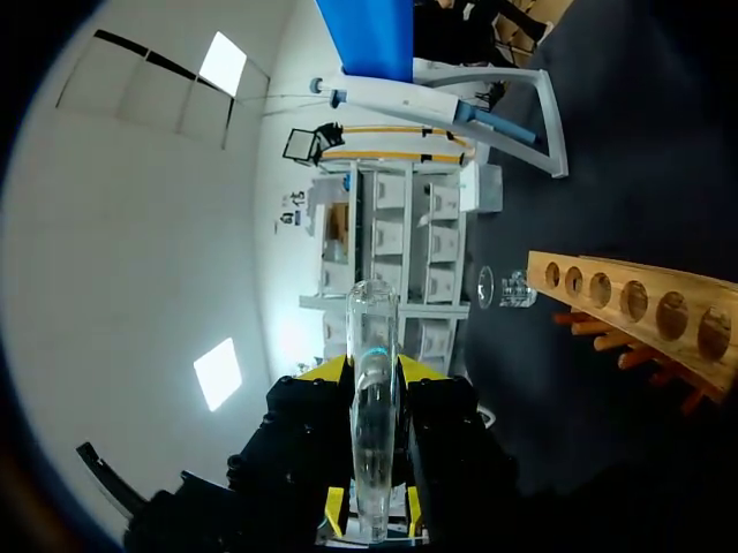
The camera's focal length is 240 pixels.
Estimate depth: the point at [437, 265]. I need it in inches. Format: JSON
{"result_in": 74.3}

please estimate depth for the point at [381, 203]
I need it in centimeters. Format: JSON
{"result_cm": 177.1}

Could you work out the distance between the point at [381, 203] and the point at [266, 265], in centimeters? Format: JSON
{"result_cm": 154.6}

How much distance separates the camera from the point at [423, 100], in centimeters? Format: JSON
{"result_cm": 17.2}

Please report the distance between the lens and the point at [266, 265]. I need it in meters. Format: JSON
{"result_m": 2.556}

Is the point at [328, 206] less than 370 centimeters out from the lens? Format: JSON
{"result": true}

